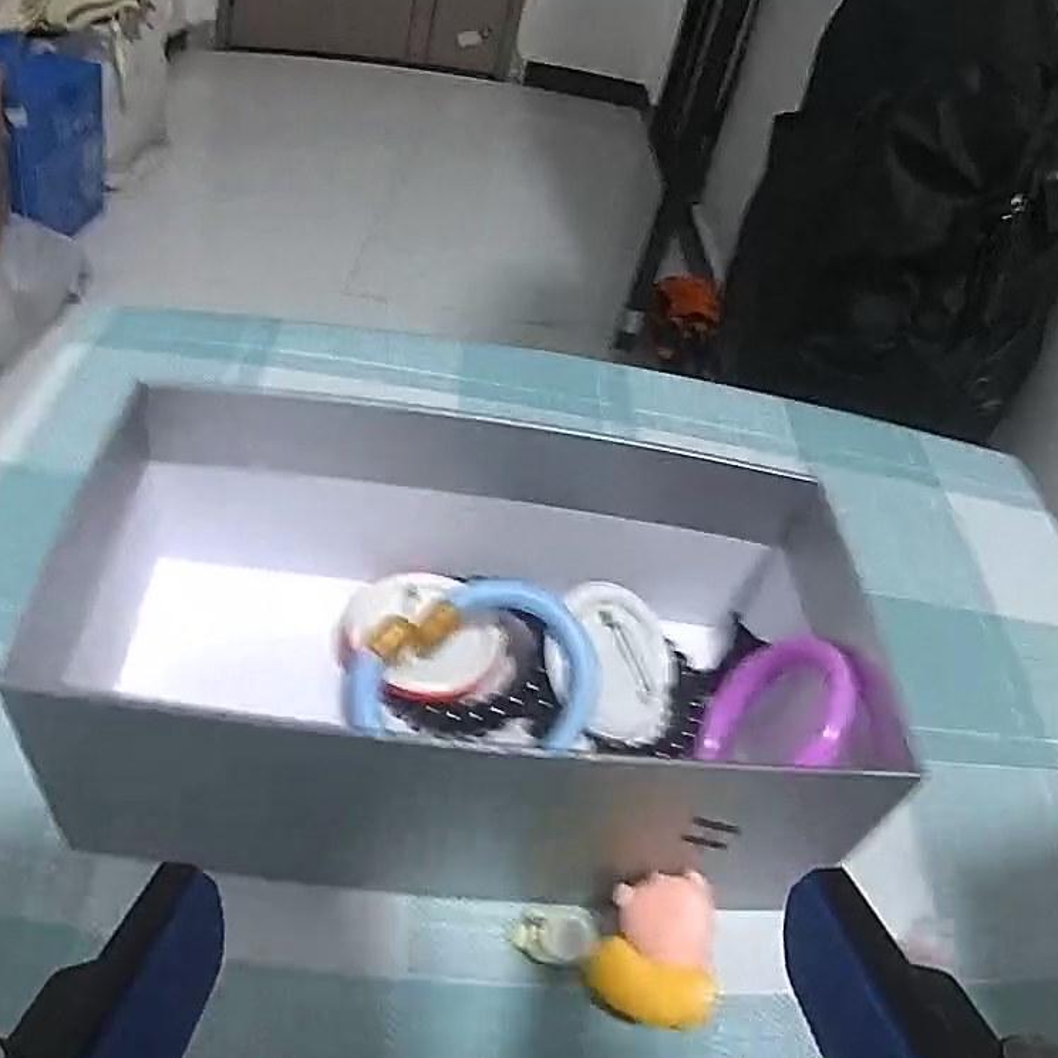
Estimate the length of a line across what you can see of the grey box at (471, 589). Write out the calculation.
Real size ~ 11.4 cm
Edges: (440, 893), (489, 418)
Size in the image = sqrt((489 - 440)**2 + (893 - 418)**2) = 478 px
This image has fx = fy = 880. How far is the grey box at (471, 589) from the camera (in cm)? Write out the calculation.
Distance = focal length * real size / size in the image = 880 * 11.4 / 478 = 21.0 cm
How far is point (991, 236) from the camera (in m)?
0.395
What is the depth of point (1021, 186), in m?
0.366
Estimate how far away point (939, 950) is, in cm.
20.6
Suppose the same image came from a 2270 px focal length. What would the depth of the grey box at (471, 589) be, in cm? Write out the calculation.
Distance = focal length * real size / size in the image = 2270 * 11.4 / 478 = 54.1 cm
